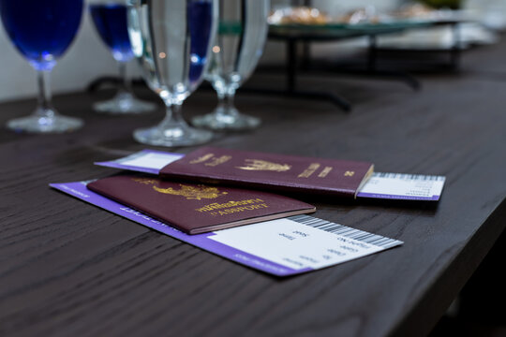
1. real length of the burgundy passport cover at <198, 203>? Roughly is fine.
approx. 5 in
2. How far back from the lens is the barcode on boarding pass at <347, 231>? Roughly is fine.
approx. 19 in
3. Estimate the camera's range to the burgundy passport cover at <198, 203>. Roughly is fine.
approx. 20 in
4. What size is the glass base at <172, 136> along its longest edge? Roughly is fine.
approx. 2 in
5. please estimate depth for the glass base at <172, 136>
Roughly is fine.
approx. 27 in
